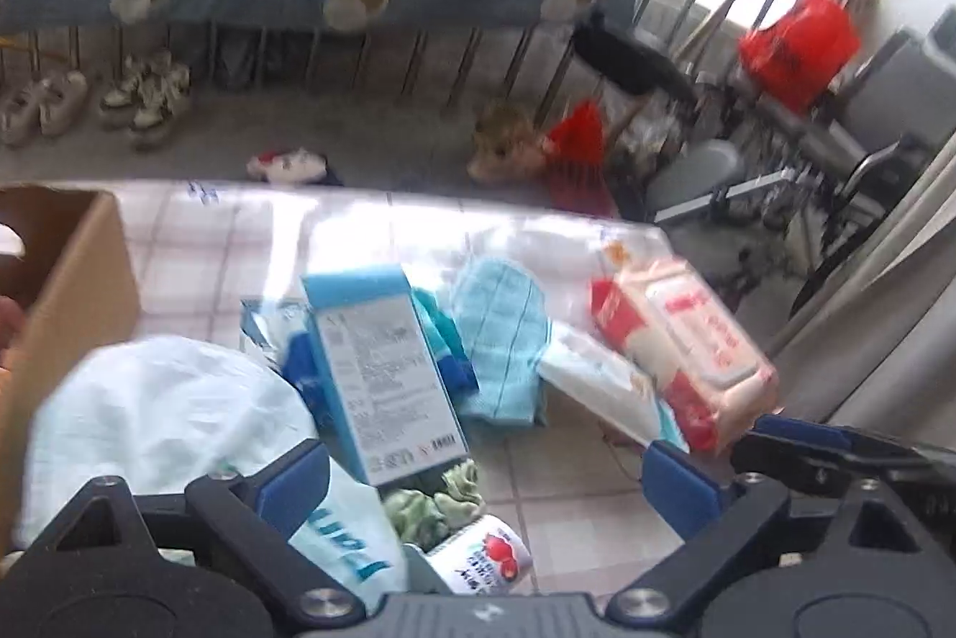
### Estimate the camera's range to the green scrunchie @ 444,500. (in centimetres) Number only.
29.4

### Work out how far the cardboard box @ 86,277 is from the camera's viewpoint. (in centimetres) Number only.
26.0

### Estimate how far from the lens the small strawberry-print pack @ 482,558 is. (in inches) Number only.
10.5

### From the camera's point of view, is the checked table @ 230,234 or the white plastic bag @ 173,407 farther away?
checked table

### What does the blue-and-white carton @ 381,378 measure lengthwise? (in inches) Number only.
4.9

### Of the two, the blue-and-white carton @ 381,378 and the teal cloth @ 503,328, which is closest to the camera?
blue-and-white carton

